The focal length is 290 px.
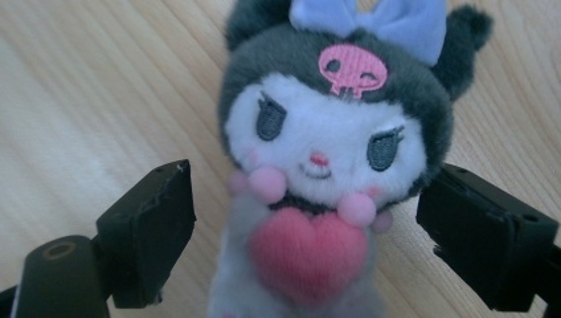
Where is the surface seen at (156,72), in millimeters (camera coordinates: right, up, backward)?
(-54, 38, -125)

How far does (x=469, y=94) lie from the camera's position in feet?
0.399

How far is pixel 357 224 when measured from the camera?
71 mm

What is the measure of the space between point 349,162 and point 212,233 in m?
0.079

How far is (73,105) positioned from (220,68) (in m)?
0.067

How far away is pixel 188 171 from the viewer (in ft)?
0.298

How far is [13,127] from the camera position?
0.127m

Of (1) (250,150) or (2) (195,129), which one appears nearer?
(1) (250,150)

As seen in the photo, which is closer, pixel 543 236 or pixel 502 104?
pixel 543 236

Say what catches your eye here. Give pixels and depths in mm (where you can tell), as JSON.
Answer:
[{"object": "light blue bow", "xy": [373, 20]}, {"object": "plush toy", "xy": [331, 179], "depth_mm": 72}, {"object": "pink padded heart", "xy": [307, 256], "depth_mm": 69}]

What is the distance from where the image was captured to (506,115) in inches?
4.77

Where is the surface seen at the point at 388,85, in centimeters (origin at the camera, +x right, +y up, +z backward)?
(2.6, 1.8, -6.9)

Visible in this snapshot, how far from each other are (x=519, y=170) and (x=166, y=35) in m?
0.163

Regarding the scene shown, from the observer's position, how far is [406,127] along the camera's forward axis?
0.229 ft

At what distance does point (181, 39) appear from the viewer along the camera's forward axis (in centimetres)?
12.4

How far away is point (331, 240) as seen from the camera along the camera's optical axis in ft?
0.228

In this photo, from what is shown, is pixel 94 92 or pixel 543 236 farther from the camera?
pixel 94 92

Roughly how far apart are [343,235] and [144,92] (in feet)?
0.342
